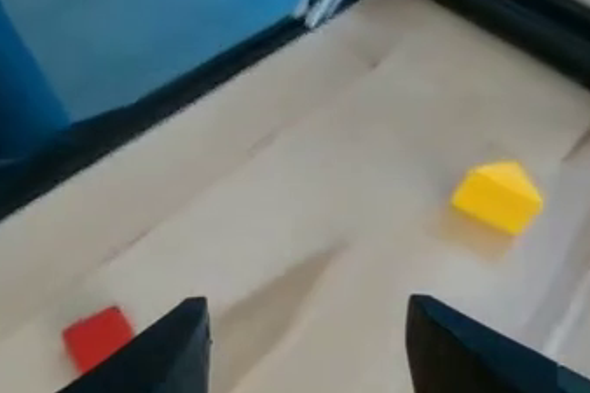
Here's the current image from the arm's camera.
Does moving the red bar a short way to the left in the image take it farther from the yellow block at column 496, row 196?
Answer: Yes.
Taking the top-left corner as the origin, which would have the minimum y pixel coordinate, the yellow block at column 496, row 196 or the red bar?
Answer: The yellow block.
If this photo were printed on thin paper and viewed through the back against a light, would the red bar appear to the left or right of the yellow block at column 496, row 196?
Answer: Right.
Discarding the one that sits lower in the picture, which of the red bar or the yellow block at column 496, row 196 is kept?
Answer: The yellow block.
